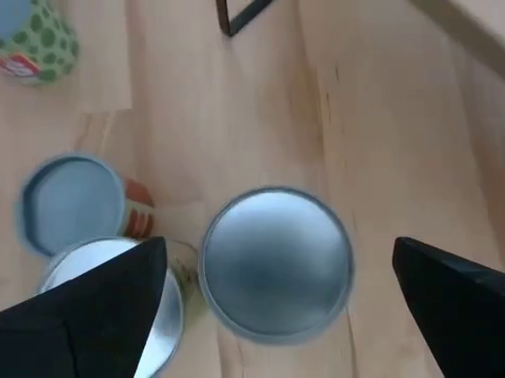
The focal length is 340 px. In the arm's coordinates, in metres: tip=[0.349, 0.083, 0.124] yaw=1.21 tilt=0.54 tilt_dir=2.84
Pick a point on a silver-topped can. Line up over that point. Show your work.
Silver-topped can: pixel (277, 263)
Spot straight below the gripper: (280, 249)
Error right in the image ≈ -0.002 m
Error up in the image ≈ -0.005 m
Image right, in the arm's axes = (cos(yaw), sin(yaw)) = (cos(1.21), sin(1.21)) = (0.353, 0.936)
Image up, in the arm's axes = (-sin(yaw), cos(yaw)) = (-0.936, 0.353)
Move = error right · image right + error up · image up = -0.002 · (0.353, 0.936) + (-0.005) · (-0.936, 0.353) = (0.004, -0.004) m
New position = tip + move = (0.349, 0.083) + (0.004, -0.004) = (0.353, 0.079) m
Length of the move = √(0.004² + (-0.004)²) = 0.006 m
Lined up to begin with (within 0.02 m)? 0.006 < 0.02, so yes
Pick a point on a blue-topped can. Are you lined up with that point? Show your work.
Blue-topped can: pixel (72, 205)
Spot straight below the gripper: (280, 249)
Error right in the image ≈ -0.124 m
Error up in the image ≈ 0.027 m
Image right, in the arm's axes = (cos(yaw), sin(yaw)) = (cos(1.21), sin(1.21)) = (0.353, 0.936)
Image up, in the arm's axes = (-sin(yaw), cos(yaw)) = (-0.936, 0.353)
Move = error right · image right + error up · image up = -0.124 · (0.353, 0.936) + 0.027 · (-0.936, 0.353) = (-0.069, -0.107) m
New position = tip + move = (0.349, 0.083) + (-0.069, -0.107) = (0.280, -0.024) m
Length of the move = √((-0.069)² + (-0.107)²) = 0.127 m
Lined up (within 0.02 m)? 0.127 ≥ 0.02, so no
